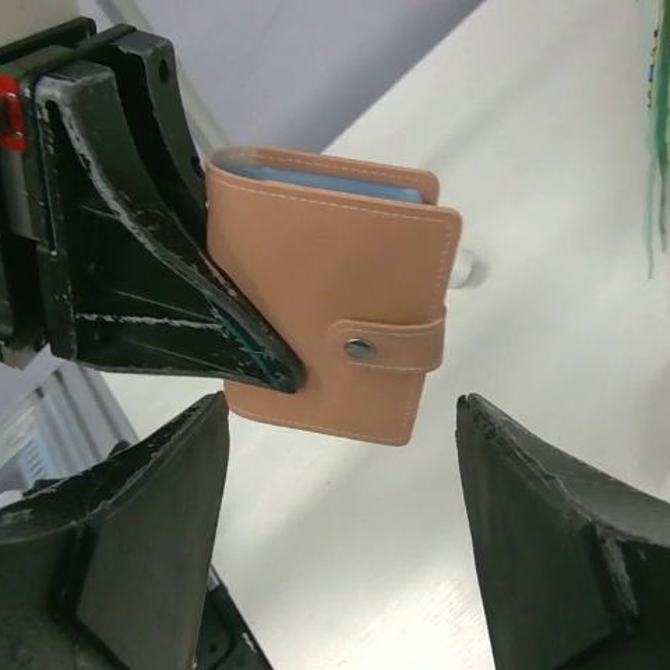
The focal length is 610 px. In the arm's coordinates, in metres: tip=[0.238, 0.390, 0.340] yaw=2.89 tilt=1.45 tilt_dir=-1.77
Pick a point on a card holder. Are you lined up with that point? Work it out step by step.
Card holder: pixel (335, 257)
Going straight down, the gripper lands at: (523, 595)
Error right in the image ≈ -0.006 m
Error up in the image ≈ 0.054 m
Image right, in the arm's axes = (cos(yaw), sin(yaw)) = (cos(2.89), sin(2.89)) = (-0.969, 0.249)
Image up, in the arm's axes = (-sin(yaw), cos(yaw)) = (-0.249, -0.969)
Move = error right · image right + error up · image up = -0.006 · (-0.969, 0.249) + 0.054 · (-0.249, -0.969) = (-0.008, -0.054) m
Target = tip + move = (0.238, 0.390) + (-0.008, -0.054) = (0.230, 0.336) m
Length of the move = √((-0.008)² + (-0.054)²) = 0.055 m
Lined up (within 0.02 m)? 0.055 ≥ 0.02, so no
